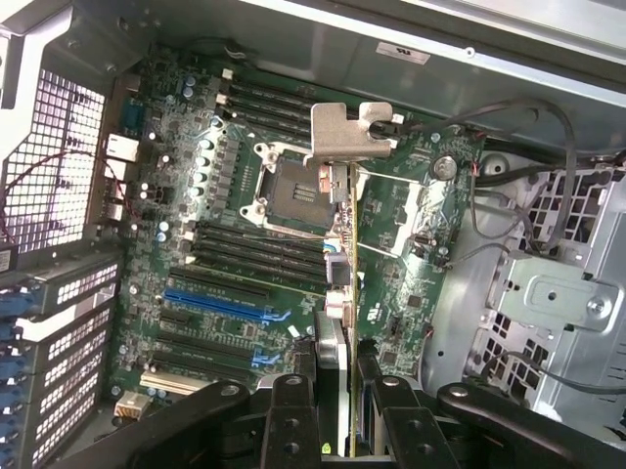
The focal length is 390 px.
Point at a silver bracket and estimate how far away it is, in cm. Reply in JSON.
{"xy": [540, 292], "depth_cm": 27.4}
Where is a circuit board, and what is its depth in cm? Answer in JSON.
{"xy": [225, 283], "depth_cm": 34.3}
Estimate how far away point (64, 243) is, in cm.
27.8
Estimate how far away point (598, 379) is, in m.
0.286
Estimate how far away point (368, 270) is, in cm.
34.9
